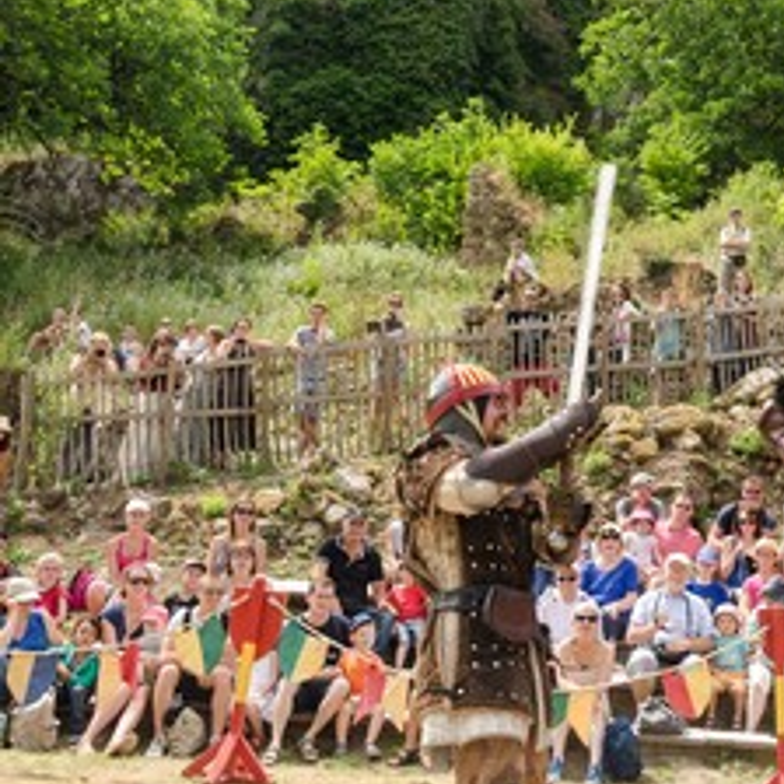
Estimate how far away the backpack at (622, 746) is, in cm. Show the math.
Endpoints: (621, 715), (621, 783)
True size ≈ 40.1 cm
Apparent size = 783 − 715 = 68 px
Focal length ≈ 1590 px
Depth = focal length × true size / apparent size = 1590 × 40.1 / 68 = 937.6 cm
